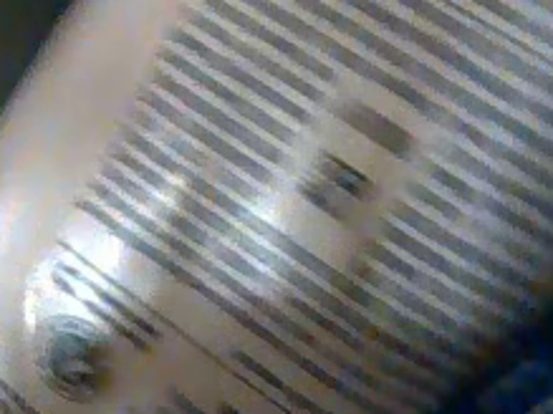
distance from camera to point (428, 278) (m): 0.074
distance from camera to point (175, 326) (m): 0.072
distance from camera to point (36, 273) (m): 0.072
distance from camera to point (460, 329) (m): 0.075
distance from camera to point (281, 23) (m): 0.069
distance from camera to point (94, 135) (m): 0.071
